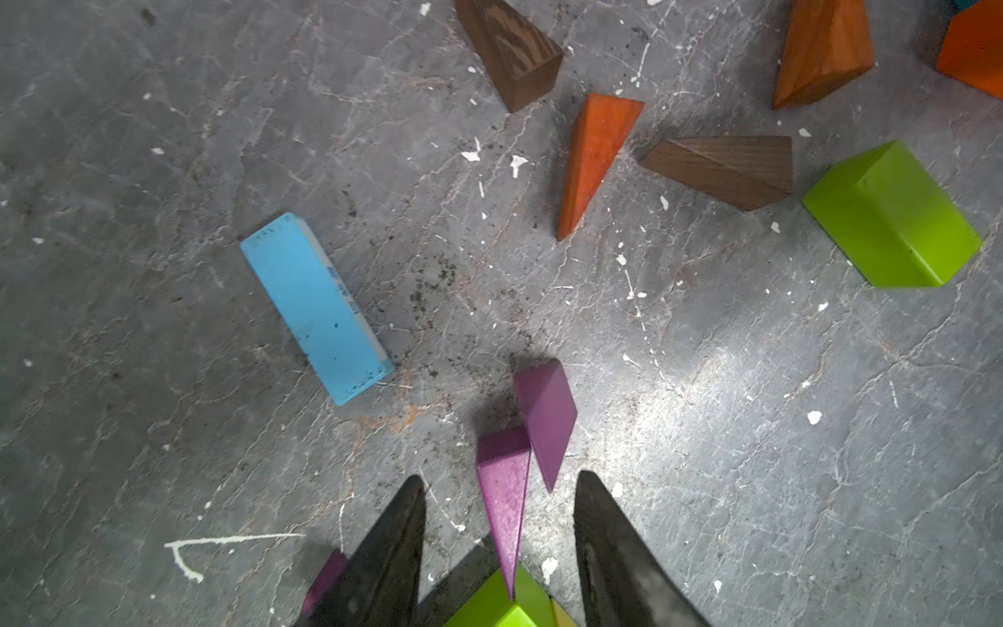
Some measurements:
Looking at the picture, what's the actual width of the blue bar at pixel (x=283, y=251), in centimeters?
It measures about 3.1cm.
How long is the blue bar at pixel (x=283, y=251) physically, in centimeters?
8.6cm end to end.
